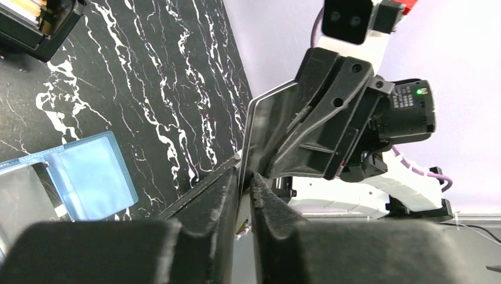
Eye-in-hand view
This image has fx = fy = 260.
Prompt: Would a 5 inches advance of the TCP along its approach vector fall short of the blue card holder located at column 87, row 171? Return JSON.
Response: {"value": false}

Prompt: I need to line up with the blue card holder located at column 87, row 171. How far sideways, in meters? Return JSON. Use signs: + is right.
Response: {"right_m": -0.186}

